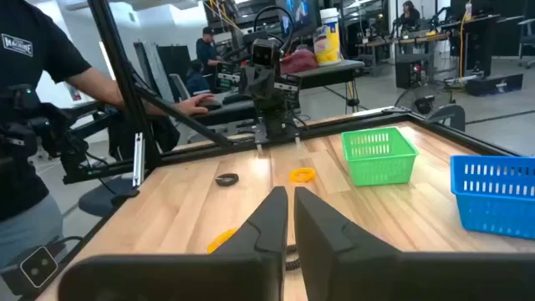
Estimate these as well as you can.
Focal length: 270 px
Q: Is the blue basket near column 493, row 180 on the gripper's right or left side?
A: My answer: right.
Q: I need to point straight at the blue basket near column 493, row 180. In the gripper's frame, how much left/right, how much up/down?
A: You'd move 0.31 m to the right and 0.11 m down.
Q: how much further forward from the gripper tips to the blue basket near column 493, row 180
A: 0.24 m ahead.
